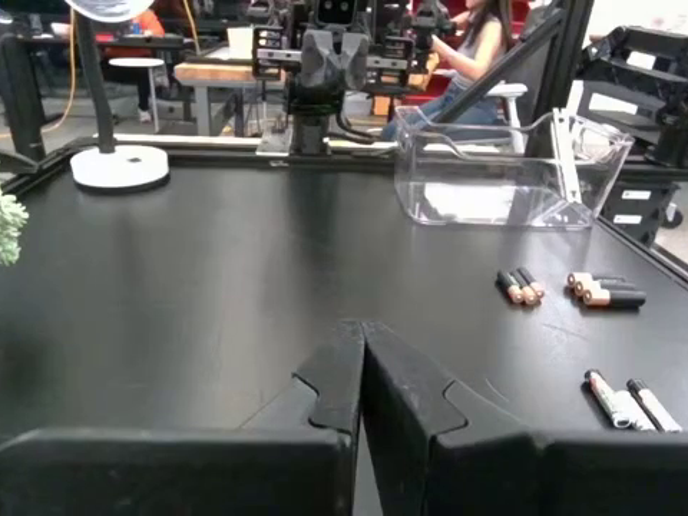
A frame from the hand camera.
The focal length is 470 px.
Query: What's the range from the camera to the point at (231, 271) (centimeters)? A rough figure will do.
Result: 40 cm
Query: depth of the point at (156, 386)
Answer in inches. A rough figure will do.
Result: 11 in
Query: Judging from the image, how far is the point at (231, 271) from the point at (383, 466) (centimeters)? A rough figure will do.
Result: 34 cm
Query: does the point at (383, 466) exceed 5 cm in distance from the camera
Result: yep
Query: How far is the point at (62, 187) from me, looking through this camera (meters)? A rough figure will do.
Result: 0.60 m
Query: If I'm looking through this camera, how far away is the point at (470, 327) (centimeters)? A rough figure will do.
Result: 34 cm
